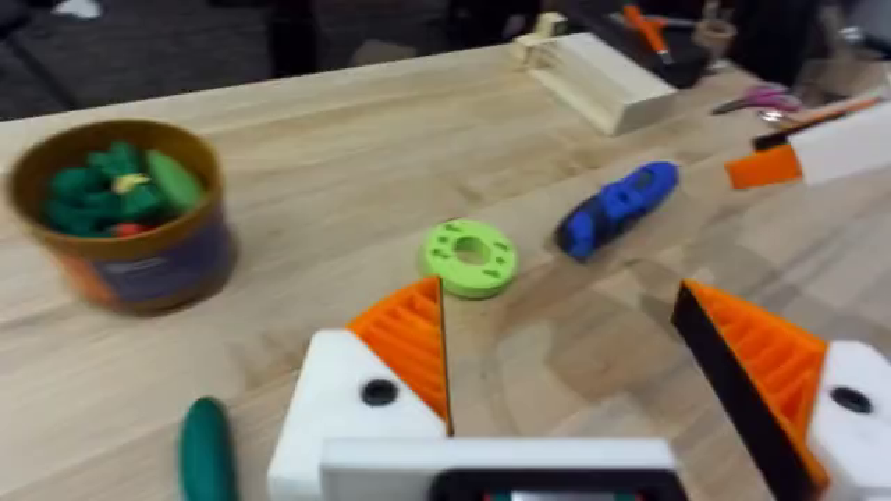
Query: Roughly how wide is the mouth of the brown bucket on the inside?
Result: 127 mm
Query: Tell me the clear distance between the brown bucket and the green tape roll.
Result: 160 mm
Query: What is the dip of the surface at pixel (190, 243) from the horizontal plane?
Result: 86 degrees
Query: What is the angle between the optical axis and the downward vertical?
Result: 44 degrees
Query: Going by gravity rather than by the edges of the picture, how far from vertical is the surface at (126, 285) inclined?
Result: 6 degrees
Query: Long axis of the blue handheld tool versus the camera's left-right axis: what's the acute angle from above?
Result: 41 degrees
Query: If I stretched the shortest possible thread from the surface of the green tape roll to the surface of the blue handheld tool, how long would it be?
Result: 53 mm
